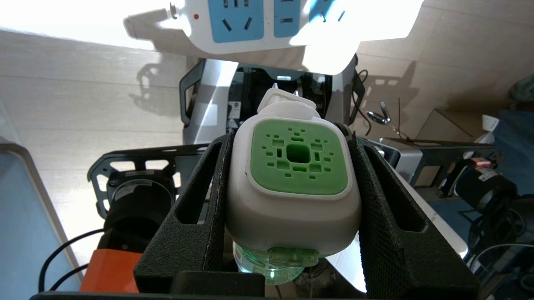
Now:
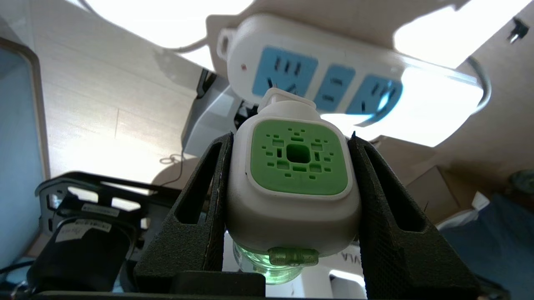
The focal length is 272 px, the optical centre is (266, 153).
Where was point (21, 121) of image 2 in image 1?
[34, 214]
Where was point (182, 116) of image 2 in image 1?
hidden
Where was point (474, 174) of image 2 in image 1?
[473, 103]
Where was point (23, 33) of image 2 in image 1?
[12, 130]
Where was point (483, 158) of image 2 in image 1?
[475, 85]
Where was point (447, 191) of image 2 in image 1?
[454, 128]
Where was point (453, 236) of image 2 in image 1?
hidden
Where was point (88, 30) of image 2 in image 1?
[68, 106]
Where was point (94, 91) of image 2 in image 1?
[92, 161]
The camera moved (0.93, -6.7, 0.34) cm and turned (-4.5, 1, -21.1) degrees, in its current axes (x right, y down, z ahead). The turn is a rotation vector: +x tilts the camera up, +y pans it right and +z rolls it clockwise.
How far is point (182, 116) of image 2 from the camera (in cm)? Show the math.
Match in image 1: hidden, so can't triangulate
Depth ≈ 118.4 cm
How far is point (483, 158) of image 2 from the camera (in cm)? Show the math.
Match in image 1: (475, 85)
Lens distortion: small
With the camera's turn undone = (475, 85) rotated by (4.5, -1, 21.1) degrees = (484, 143)
Disparity in y = 143 − 158 = -15 px
Pixels from centre = 143 − 153 = -10 px
Depth = (focal length × move down − pixels from centre × move ahead) / disparity = (272 × (-6.7) − (-10) × 0.34) / (-15) = (-1822.4 − (-3.4)) / (-15) = -1819 / (-15) = 121.3 cm
